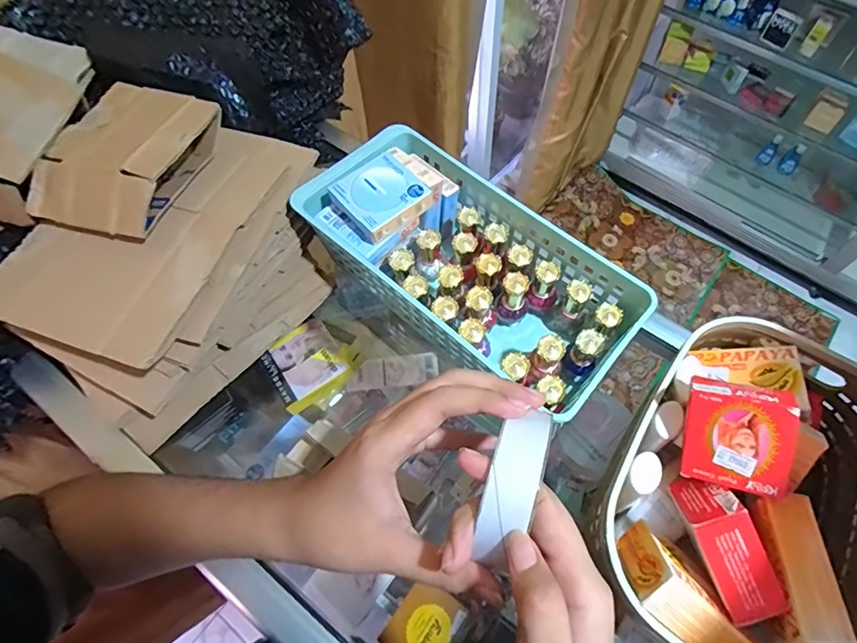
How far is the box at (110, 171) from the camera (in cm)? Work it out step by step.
Edge pixels: (28, 213), (217, 106)
Actual size ≈ 17.9 cm
Size in the image = √((217 - 28)² + (213 - 106)²) = 217 px
Focal length ≈ 470 px
Depth = focal length × actual size / size in the image = 470 × 17.9 / 217 = 38.8 cm
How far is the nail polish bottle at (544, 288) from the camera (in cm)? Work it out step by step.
Edge pixels: (550, 260), (536, 311)
Actual size ≈ 4.8 cm
Size in the image = √((550 - 536)² + (311 - 260)²) = 53 px
Depth = focal length × actual size / size in the image = 470 × 4.8 / 53 = 42.6 cm
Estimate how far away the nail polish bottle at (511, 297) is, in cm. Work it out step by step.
Edge pixels: (515, 271), (509, 324)
Actual size ≈ 4.8 cm
Size in the image = √((515 - 509)² + (324 - 271)²) = 53 px
Depth = focal length × actual size / size in the image = 470 × 4.8 / 53 = 42.6 cm
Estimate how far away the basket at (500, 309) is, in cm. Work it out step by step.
Edge pixels: (316, 175), (608, 371)
Actual size ≈ 31.2 cm
Size in the image = √((608 - 316)² + (371 - 175)²) = 352 px
Depth = focal length × actual size / size in the image = 470 × 31.2 / 352 = 41.7 cm
